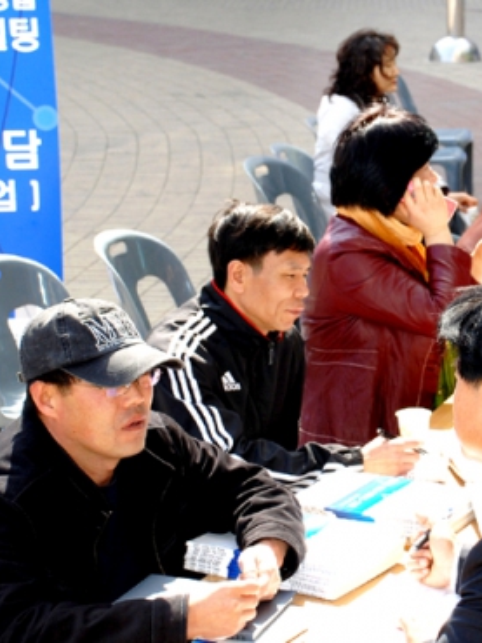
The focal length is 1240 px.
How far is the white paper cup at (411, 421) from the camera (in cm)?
318.6
